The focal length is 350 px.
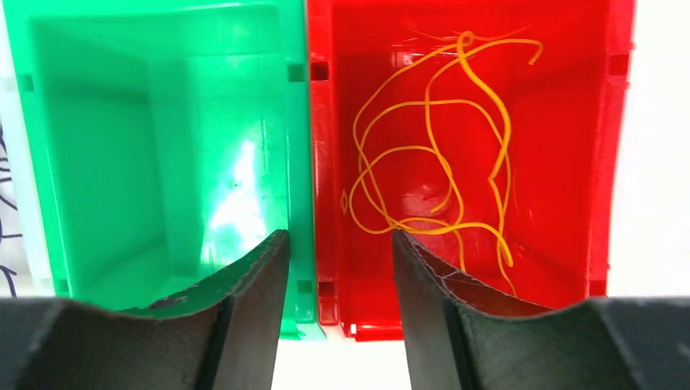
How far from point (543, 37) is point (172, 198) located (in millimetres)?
224

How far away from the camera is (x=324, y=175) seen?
13.9 cm

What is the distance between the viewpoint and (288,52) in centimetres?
13.4

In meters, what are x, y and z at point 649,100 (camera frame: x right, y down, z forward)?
(0.177, -0.056, 0.202)

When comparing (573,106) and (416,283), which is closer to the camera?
(416,283)

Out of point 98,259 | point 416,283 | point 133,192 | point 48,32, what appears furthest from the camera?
point 133,192

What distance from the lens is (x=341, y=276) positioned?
152 millimetres

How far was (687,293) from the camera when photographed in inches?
8.67

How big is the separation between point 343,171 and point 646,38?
18.6 centimetres

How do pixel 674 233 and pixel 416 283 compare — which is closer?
pixel 416 283

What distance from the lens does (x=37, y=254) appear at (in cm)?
23.9

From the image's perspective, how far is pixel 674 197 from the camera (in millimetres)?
210

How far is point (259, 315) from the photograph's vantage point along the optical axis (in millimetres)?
93

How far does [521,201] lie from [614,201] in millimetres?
68

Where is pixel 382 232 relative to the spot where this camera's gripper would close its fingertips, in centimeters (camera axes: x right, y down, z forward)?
(2.6, 0.6, 6.8)

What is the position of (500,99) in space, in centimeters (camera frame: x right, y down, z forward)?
(9.0, -5.6, 20.1)

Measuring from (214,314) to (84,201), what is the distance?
136mm

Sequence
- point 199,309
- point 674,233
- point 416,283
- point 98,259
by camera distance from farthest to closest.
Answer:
point 674,233 > point 98,259 > point 416,283 > point 199,309

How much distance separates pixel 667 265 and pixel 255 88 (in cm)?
27.5

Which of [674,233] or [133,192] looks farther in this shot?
[674,233]

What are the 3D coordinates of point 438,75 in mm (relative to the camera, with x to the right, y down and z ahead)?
(55, -69, 201)

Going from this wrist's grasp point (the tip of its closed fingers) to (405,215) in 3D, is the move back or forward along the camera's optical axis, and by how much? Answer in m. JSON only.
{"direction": "forward", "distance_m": 0.065}

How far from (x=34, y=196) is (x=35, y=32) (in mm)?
139

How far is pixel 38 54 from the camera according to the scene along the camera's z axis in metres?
0.14

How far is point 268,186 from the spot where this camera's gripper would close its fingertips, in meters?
0.08

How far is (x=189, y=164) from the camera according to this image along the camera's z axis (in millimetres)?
216

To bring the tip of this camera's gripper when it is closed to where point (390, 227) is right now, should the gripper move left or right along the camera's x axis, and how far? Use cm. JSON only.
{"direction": "right", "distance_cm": 3.1}
